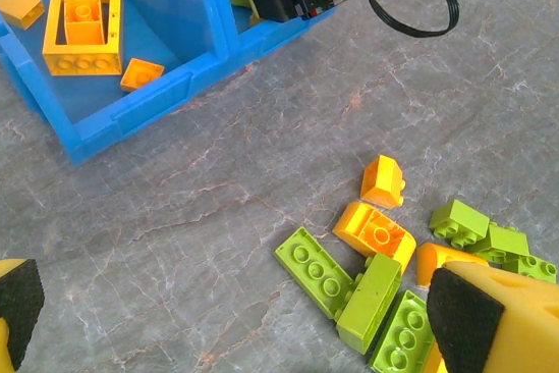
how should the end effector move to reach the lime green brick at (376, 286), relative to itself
4.0 inches to the right, 6.0 inches down and 5.5 inches forward.
